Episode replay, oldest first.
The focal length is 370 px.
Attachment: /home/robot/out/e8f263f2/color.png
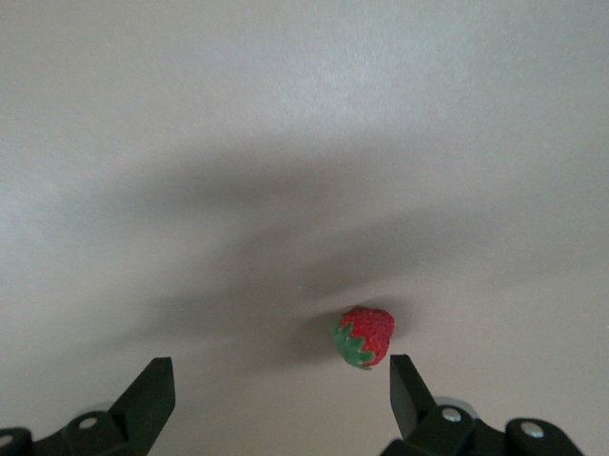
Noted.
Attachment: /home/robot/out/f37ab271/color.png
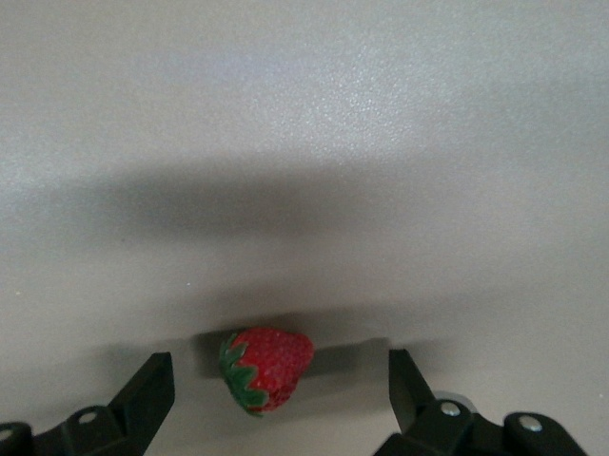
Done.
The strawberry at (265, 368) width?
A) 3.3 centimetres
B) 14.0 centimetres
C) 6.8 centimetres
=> A
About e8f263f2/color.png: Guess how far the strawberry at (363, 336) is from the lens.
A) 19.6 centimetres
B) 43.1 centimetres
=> A
